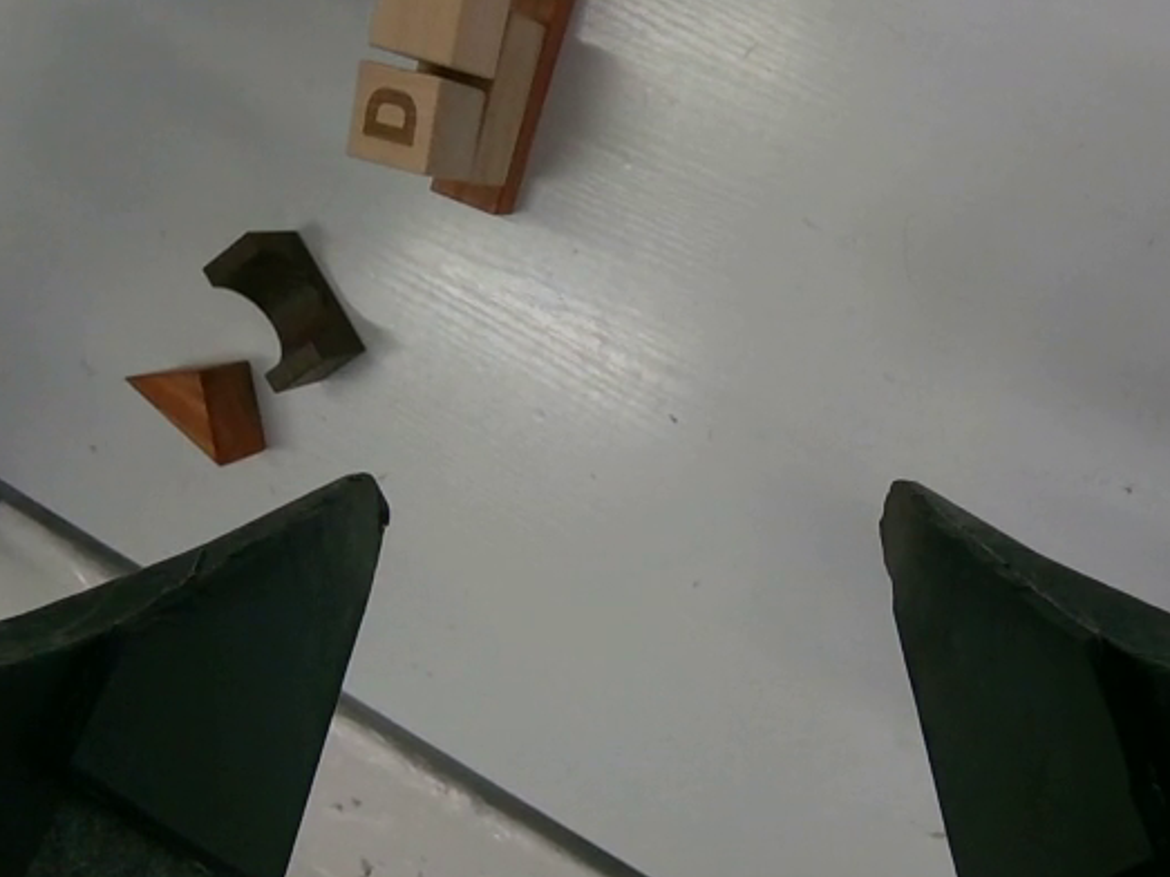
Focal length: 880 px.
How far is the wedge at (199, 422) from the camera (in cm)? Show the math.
Actual size: about 3.8 cm
Edges: (188, 367), (206, 455)
Size in pixels = sqrt((206 - 188)^2 + (455 - 367)^2) = 90 px
Depth = focal length * actual size / size in pixels = 880 * 3.8 / 90 = 37.2 cm
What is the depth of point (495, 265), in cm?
35.3
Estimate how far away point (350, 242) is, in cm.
37.0
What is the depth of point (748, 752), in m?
0.36
